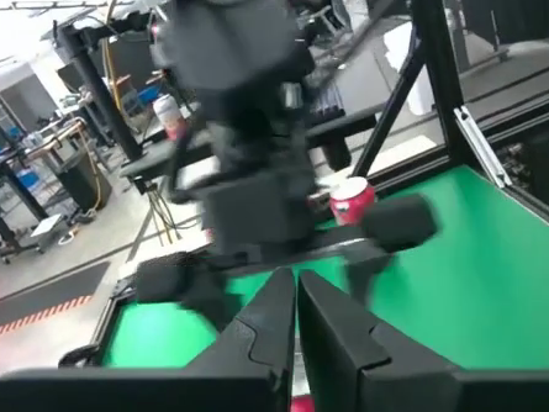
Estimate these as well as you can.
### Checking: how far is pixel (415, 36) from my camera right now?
Somewhere near 62.6 cm.

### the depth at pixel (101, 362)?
Depth: 66.6 cm.

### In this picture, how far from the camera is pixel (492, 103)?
Its depth is about 265.5 cm.

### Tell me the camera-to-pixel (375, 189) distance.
The depth is 75.4 cm.

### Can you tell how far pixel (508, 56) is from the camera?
Close to 317.7 cm.

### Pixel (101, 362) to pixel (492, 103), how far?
Around 278.7 cm, point to point.

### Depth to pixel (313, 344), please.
Roughly 8.4 cm.

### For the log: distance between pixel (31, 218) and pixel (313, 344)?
Approximately 504.0 cm.

